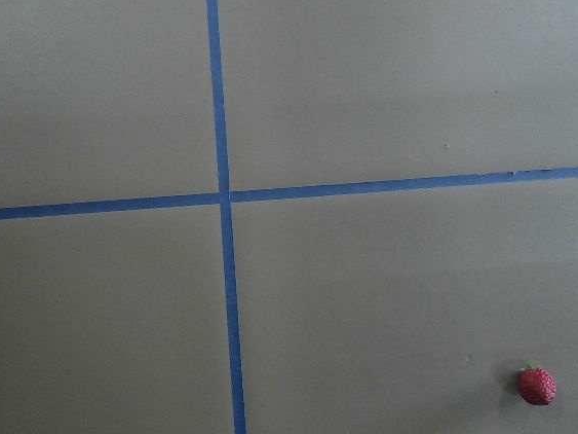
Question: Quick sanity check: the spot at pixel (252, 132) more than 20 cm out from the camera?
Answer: yes

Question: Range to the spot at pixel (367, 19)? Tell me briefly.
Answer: The spot at pixel (367, 19) sits about 45.0 cm away.

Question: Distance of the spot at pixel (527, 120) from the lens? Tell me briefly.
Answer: Approximately 44.4 cm.

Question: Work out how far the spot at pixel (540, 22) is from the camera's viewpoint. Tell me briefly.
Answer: 45.4 cm or so.

